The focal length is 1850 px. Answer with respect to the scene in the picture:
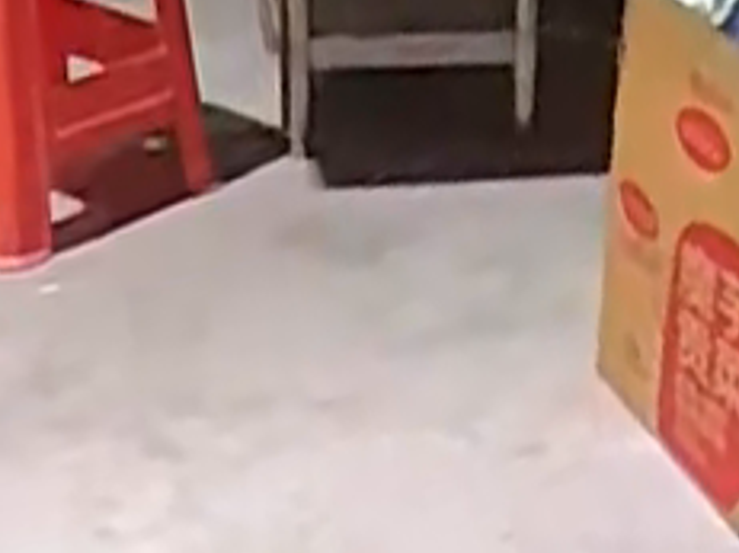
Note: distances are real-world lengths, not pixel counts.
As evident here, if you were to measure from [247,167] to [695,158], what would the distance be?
86.3cm

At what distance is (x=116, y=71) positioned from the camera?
234.4 centimetres

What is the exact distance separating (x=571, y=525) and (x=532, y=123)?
1.079 meters

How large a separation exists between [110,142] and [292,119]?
0.246 metres

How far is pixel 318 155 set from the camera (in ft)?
8.009

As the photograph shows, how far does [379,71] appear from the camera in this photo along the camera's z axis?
8.262ft

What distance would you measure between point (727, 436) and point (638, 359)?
0.143m

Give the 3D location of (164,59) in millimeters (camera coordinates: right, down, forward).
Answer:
(-251, -269, 2339)

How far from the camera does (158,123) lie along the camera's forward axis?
2.398 metres

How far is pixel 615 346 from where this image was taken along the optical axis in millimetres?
1924

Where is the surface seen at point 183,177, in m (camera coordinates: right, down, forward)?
(-0.242, -0.130, 2.478)

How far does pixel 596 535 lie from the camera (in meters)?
1.762

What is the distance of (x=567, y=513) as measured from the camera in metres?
1.800

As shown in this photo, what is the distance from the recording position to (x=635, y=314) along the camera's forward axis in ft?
6.123

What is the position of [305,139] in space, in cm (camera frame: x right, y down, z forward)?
(-8.2, -17.9, 244.2)

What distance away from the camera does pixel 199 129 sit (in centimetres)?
242.6
